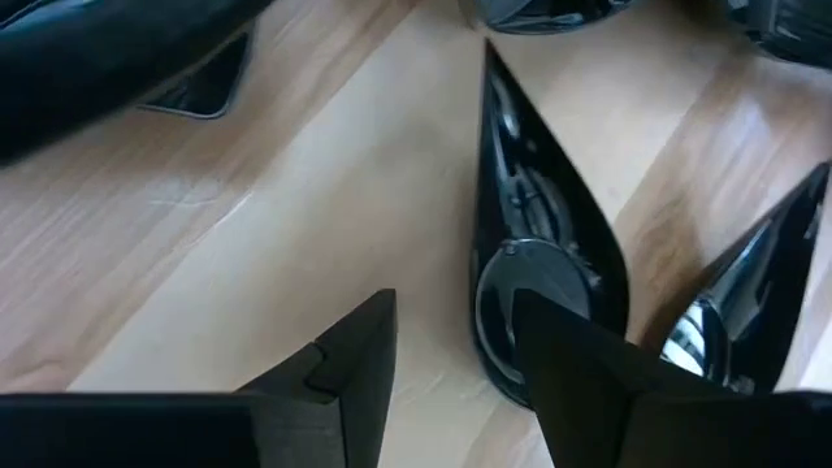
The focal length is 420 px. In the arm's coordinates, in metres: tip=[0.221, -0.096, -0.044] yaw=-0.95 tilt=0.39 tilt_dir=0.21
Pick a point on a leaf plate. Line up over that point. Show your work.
Leaf plate: at (540, 248)
Where the gripper would land: (457, 311)
Gap right in the picture ≈ 0.022 m
Gap up in the picture ≈ 0.016 m
Picture right, in the arm's axes = (cos(yaw), sin(yaw)) = (cos(-0.95), sin(-0.95)) = (0.582, -0.813)
Picture up, in the arm's axes = (-sin(yaw), cos(yaw)) = (0.813, 0.582)
Move = gap right × picture right + gap up × picture up = 0.022 × (0.582, -0.813) + 0.016 × (0.813, 0.582) = (0.026, -0.009) m
Target = tip + move = (0.221, -0.096) + (0.026, -0.009) = (0.247, -0.105) m
Distance to move = √(0.026² + (-0.009)²) = 0.028 m
Lined up already (within 0.02 m)? 0.028 ≥ 0.02, so no
